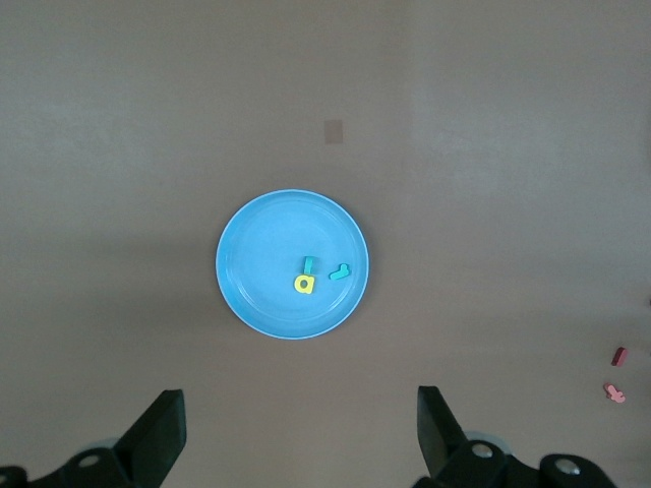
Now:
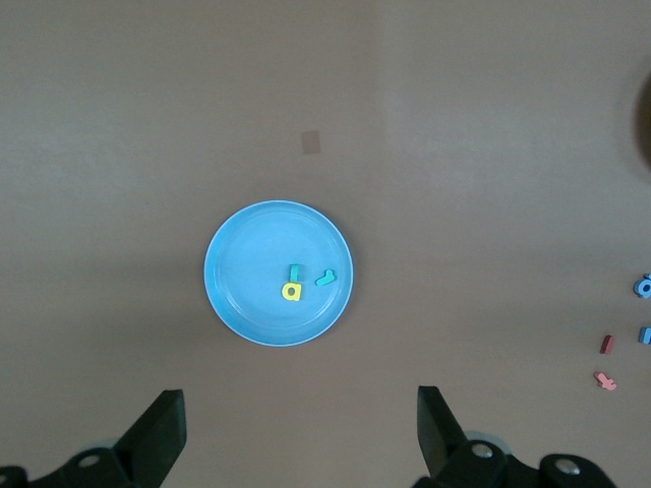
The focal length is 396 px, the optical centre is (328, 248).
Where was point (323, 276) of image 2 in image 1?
[338, 270]
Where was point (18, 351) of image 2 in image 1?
[20, 328]
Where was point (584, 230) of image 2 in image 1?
[605, 239]
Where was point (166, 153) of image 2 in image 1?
[183, 133]
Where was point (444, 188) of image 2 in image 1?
[466, 188]
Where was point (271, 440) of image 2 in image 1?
[273, 433]
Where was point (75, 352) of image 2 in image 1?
[78, 332]
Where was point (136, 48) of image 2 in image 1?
[159, 21]
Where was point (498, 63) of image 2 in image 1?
[532, 62]
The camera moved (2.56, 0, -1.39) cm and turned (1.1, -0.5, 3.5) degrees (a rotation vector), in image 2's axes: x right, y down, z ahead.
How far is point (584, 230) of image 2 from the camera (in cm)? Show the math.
Match in image 1: (605, 239)
Lens distortion: small
Corrected for the turn = (605, 239) rotated by (-1.1, 0.5, -3.5) degrees = (609, 229)
Disparity in x = 609 - 584 = 25 px
Pixels from centre = 609 - 328 = 281 px
Depth = (focal length * move right - pixels from centre * move ahead) / disparity = (396 * 2.56 - 281 * (-1.39)) / 25 = (1013.76 - (-390.59)) / 25 = 1404.35 / 25 = 56.2 cm
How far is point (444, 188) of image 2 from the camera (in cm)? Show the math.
Match in image 1: (466, 188)
Lens distortion: small
Corrected for the turn = (466, 188) rotated by (-1.1, 0.5, -3.5) degrees = (466, 187)
Disparity in x = 466 - 444 = 22 px
Pixels from centre = 466 - 328 = 138 px
Depth = (focal length * move right - pixels from centre * move ahead) / disparity = (396 * 2.56 - 138 * (-1.39)) / 22 = (1013.76 - (-191.82)) / 22 = 1205.58 / 22 = 54.8 cm
